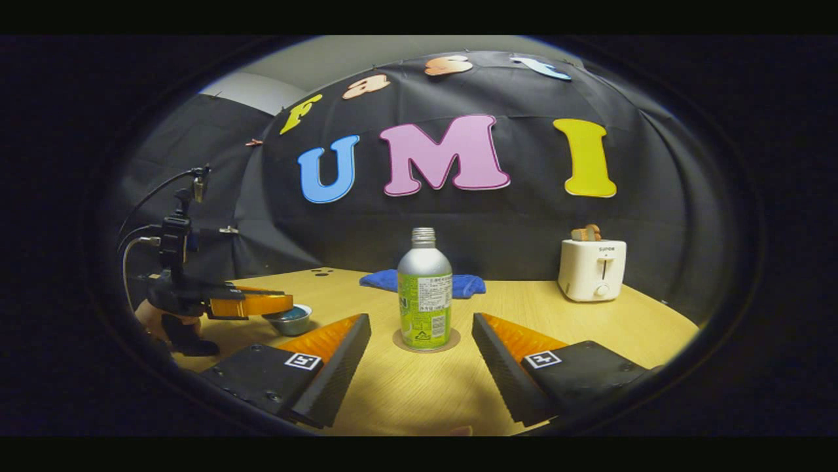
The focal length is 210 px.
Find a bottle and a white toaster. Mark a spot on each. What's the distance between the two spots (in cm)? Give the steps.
Bottle: pixel (426, 280), depth ≈ 22.7 cm
White toaster: pixel (592, 264), depth ≈ 30.0 cm
Gap in the image plane ≈ 32.5 cm
Depth gap = 30.0 − 22.7 = 7.3 cm
Distance = √(gap in the image plane² + depth gap²) = √(32.5² + 7.3²) = 33.3 cm
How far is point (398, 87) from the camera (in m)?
0.544
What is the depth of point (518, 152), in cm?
47.5
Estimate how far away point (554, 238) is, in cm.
48.9
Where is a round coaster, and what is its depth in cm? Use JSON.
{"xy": [455, 333], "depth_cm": 28.8}
